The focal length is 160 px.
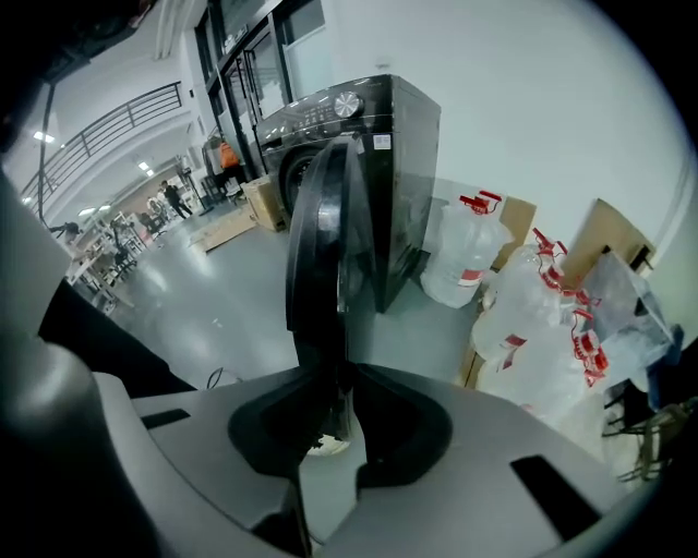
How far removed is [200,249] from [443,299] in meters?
2.35

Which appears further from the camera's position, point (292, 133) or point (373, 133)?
point (292, 133)

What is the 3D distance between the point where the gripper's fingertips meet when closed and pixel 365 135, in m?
0.41

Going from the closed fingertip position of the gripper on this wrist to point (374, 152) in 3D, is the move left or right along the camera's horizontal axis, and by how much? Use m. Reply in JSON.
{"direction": "right", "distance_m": 0.070}

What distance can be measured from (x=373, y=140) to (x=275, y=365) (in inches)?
32.54

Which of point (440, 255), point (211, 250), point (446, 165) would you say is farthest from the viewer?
point (211, 250)

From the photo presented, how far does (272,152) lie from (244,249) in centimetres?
106.5

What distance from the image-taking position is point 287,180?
1.795 feet

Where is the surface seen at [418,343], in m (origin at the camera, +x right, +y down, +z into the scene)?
(0.301, 0.254, 0.627)

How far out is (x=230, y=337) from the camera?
735 millimetres

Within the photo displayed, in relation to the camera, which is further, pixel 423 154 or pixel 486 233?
pixel 486 233

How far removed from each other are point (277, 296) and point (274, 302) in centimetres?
3.9

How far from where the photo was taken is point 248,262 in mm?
1169

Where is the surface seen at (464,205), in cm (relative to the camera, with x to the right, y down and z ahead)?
(43.7, -28.5, 49.7)

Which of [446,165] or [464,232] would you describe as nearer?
[464,232]

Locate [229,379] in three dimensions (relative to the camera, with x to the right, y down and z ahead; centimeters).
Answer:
(-52.1, 43.8, 58.6)

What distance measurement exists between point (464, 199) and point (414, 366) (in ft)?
2.08

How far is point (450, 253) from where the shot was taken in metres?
0.59

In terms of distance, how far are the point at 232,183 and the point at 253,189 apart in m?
2.57

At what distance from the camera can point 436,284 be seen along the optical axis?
71.5cm

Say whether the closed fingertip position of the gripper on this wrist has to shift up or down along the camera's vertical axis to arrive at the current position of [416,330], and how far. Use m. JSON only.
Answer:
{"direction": "down", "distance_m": 0.156}

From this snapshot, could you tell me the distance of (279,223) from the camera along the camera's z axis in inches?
55.96

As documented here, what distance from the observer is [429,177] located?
1.711ft

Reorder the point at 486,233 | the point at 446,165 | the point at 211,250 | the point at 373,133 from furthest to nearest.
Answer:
the point at 211,250 > the point at 446,165 > the point at 486,233 > the point at 373,133

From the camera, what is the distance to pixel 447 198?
28.09 inches

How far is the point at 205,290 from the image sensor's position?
1009 mm

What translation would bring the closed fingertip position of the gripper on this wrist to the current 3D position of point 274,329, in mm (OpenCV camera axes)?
(-340, 177, 645)
